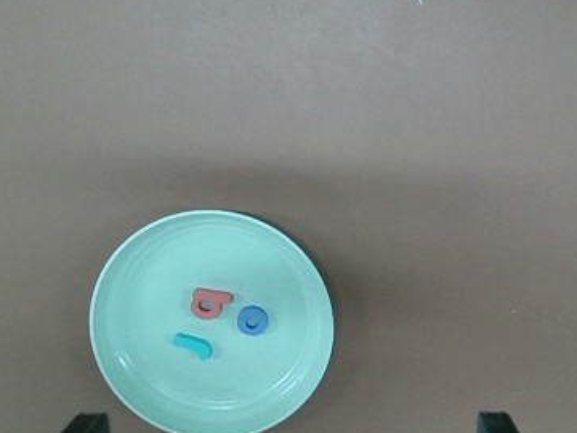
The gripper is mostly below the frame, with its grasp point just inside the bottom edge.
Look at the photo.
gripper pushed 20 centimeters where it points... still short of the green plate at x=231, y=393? yes
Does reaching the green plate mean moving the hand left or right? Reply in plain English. With the gripper as reference, the green plate sits to the left.
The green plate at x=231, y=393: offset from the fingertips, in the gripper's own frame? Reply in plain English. In the end effector's frame, the offset from the fingertips to the green plate at x=231, y=393 is 7.9 centimeters to the left, 14.4 centimeters down and 35.8 centimeters forward.
